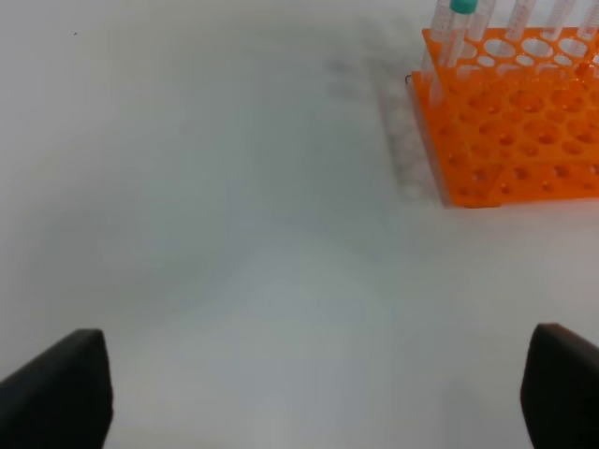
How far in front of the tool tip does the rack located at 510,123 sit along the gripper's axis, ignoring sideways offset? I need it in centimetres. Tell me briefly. 28.0 cm or so.
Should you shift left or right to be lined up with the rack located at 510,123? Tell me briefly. My answer: right.
